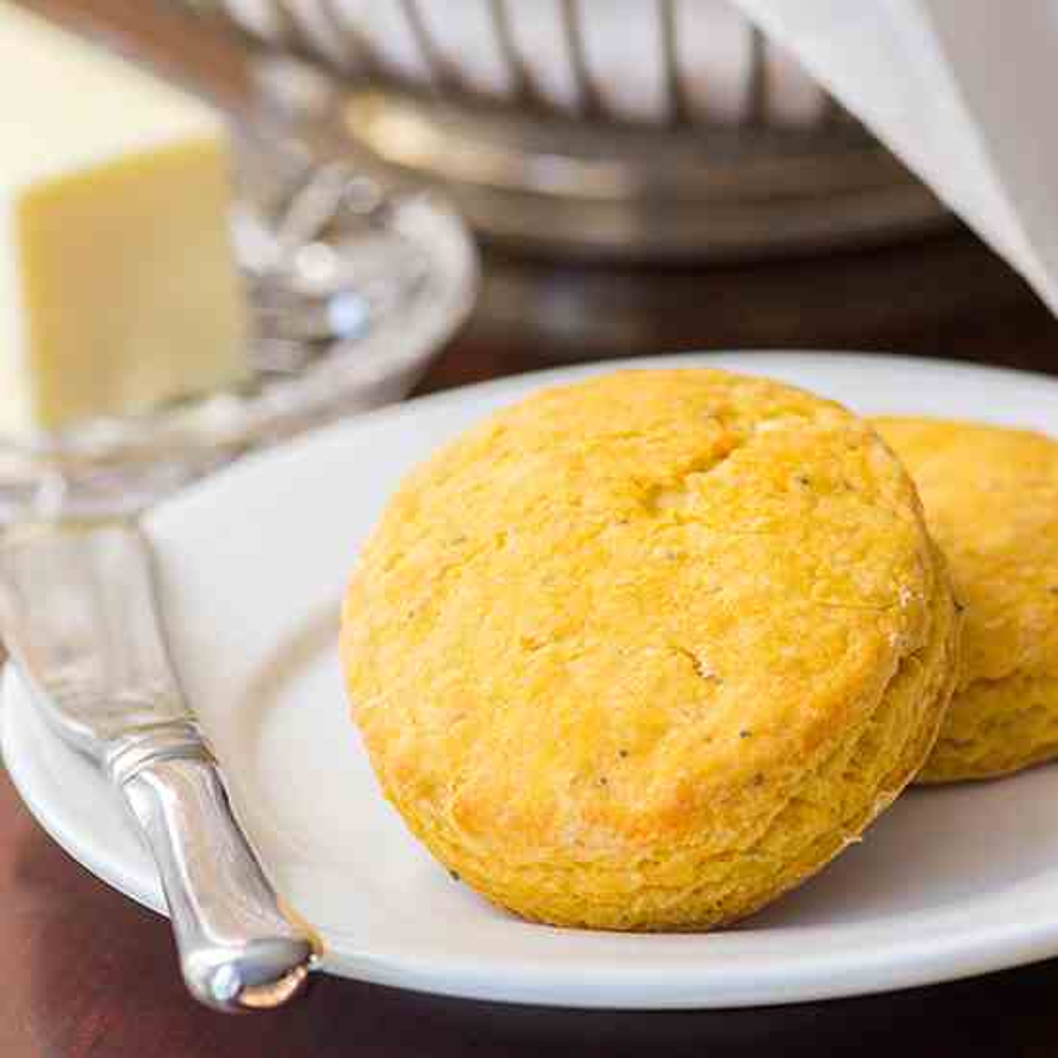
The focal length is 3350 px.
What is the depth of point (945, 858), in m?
0.398
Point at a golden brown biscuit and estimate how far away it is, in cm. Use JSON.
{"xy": [647, 649], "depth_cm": 38.3}
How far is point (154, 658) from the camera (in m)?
0.443
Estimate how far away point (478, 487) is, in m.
0.413
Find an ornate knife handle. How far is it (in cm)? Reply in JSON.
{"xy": [210, 876], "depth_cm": 37.5}
